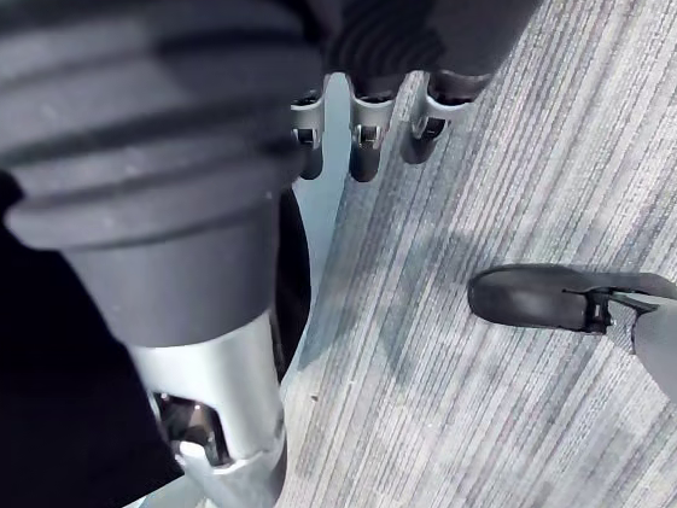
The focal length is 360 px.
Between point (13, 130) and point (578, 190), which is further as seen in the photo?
point (578, 190)

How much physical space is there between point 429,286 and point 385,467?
0.925ft

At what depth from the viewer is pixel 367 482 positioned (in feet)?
1.793

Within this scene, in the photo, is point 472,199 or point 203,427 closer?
point 203,427

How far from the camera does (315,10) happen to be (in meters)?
0.051

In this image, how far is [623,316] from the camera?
0.367 meters

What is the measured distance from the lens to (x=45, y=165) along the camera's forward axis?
45mm

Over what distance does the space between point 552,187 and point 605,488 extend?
381 mm

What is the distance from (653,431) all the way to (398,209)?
0.394 metres

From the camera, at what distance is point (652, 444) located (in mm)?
448

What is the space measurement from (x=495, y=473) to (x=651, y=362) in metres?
0.291

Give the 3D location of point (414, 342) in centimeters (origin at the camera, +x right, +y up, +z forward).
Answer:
(9.9, -11.6, 48.7)

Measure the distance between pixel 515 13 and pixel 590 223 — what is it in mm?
426

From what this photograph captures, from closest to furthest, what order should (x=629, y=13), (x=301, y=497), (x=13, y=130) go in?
1. (x=13, y=130)
2. (x=629, y=13)
3. (x=301, y=497)

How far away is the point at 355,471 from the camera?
0.548 m

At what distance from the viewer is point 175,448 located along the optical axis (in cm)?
4.5

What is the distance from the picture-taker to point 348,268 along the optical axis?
489mm

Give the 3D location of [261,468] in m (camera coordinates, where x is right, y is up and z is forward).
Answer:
(-0.011, -0.032, 0.053)

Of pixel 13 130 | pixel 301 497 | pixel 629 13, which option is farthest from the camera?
pixel 301 497

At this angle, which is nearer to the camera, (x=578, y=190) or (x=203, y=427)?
(x=203, y=427)

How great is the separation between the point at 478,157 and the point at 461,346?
23.1 centimetres

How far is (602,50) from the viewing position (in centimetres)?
38.5

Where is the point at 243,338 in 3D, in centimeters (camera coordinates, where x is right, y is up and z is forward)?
(-1.4, -1.2, 5.2)
